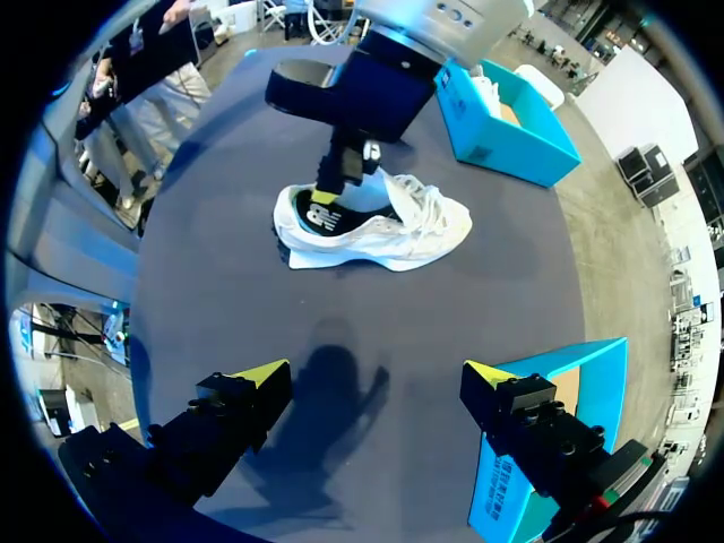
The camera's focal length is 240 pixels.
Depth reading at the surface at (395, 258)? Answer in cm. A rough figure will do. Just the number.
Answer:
33
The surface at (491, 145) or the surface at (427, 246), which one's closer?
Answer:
surface at (427, 246)
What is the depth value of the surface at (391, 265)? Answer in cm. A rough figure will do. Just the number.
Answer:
35
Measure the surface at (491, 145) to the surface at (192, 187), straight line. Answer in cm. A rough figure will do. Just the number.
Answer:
59
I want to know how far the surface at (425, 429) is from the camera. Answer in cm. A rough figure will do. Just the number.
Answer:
31
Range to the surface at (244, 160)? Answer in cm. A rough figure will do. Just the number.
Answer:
36
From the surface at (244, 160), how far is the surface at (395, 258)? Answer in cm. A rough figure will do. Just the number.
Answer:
34
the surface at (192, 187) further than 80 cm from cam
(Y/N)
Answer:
N
